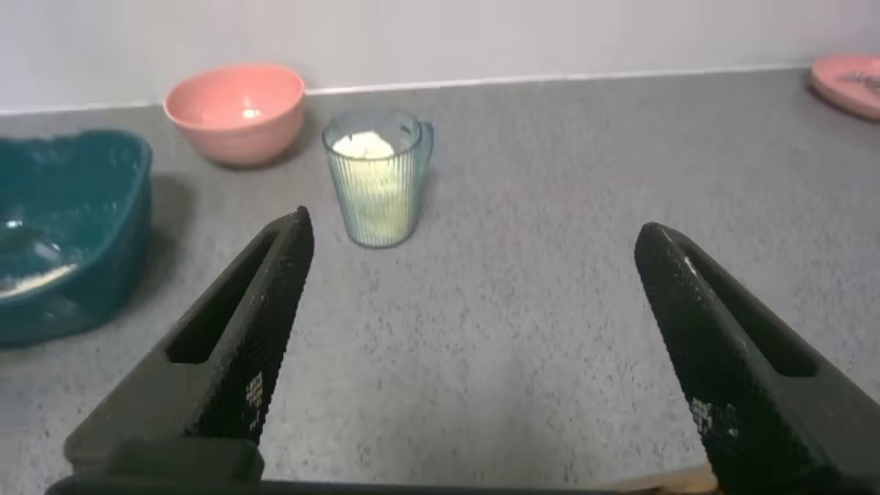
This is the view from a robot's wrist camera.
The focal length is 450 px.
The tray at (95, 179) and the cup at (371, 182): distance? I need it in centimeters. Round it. 29
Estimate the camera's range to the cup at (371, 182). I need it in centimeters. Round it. 36
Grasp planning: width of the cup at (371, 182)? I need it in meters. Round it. 0.08
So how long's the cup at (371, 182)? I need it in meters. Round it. 0.13
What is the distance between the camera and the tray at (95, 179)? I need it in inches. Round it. 17
